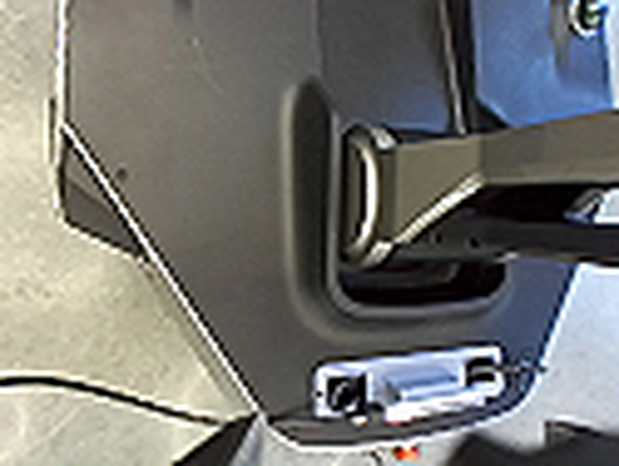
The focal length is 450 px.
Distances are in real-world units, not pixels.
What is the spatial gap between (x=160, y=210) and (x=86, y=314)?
38.7 cm

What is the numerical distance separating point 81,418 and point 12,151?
15.77 inches

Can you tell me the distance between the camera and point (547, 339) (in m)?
0.53

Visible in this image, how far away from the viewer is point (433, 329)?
46.7 centimetres

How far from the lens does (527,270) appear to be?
1.700 ft

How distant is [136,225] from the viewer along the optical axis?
0.38 m

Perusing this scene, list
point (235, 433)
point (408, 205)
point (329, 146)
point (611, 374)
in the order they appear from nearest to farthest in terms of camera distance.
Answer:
point (235, 433) < point (408, 205) < point (329, 146) < point (611, 374)

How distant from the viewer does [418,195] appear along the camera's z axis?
331mm

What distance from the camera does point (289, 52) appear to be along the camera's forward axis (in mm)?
432

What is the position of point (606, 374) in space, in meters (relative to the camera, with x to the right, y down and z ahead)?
(0.780, 0.371, 1.148)

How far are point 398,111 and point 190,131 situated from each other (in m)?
0.24

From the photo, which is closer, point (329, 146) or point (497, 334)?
point (329, 146)

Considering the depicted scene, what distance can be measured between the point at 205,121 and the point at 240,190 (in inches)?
2.70

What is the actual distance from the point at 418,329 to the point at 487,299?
79mm

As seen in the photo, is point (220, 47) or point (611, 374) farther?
point (611, 374)

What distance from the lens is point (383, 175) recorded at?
14.11 inches

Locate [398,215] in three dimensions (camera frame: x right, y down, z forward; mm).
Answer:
(69, -13, 345)

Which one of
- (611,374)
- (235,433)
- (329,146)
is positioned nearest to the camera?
(235,433)

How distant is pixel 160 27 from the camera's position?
39.9cm

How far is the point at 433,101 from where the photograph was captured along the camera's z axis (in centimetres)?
52.7

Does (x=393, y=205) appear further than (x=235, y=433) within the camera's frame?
Yes

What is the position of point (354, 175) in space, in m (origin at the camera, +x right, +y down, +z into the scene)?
(0.038, -0.048, 0.381)

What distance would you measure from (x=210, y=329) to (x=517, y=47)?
1.581 ft
